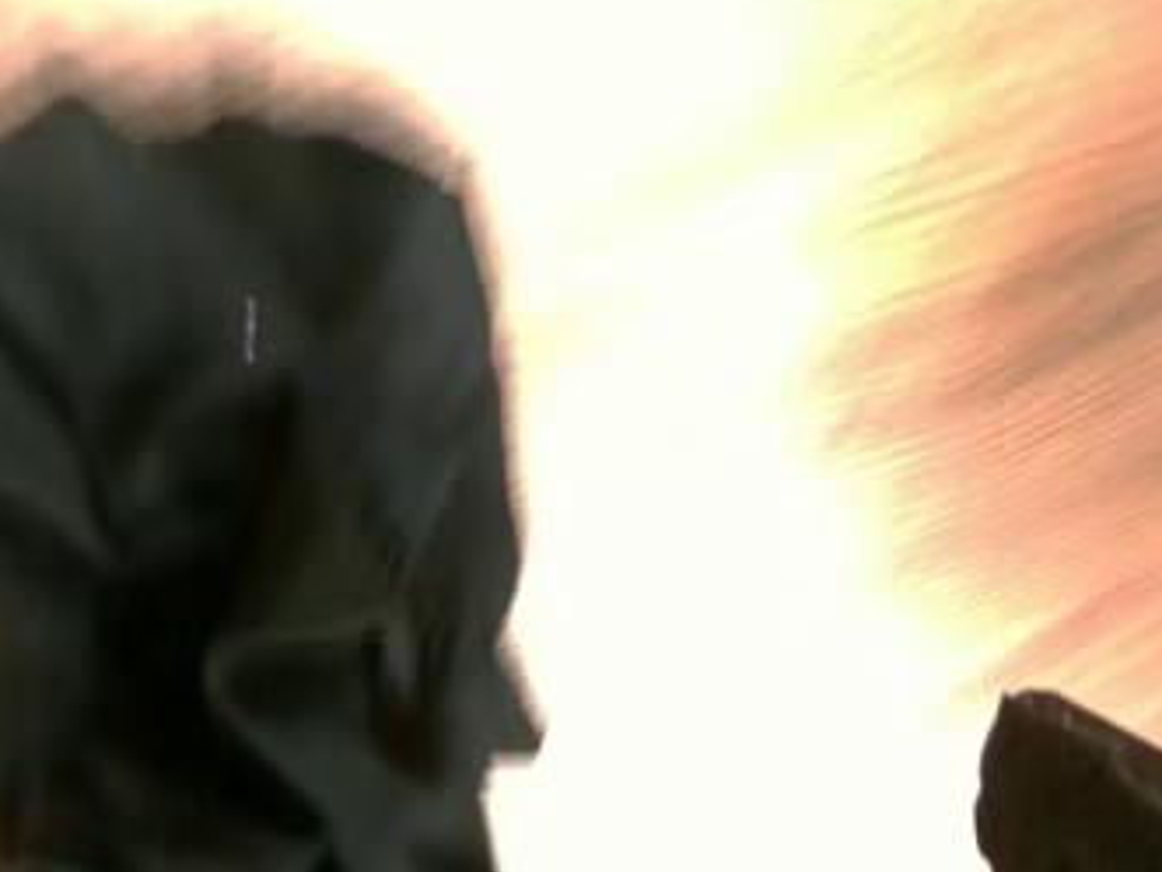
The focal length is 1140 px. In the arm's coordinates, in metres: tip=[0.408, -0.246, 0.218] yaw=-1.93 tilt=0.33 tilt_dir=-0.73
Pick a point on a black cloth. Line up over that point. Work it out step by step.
Black cloth: at (152, 327)
Going straight down, the gripper lands at: (348, 338)
Offset right in the picture ≈ -0.050 m
Offset up in the picture ≈ 0.003 m
Picture right, in the arm's axes = (cos(yaw), sin(yaw)) = (cos(-1.93), sin(-1.93)) = (-0.352, -0.936)
Picture up, in the arm's axes = (-sin(yaw), cos(yaw)) = (0.936, -0.352)
Move = offset right × picture right + offset up × picture up = -0.050 × (-0.352, -0.936) + 0.003 × (0.936, -0.352) = (0.020, 0.046) m
New position = tip + move = (0.408, -0.246) + (0.020, 0.046) = (0.428, -0.200) m
Distance to move = √(0.020² + 0.046²) = 0.050 m
Lined up to begin with (within 0.02 m)? 0.050 ≥ 0.02, so no
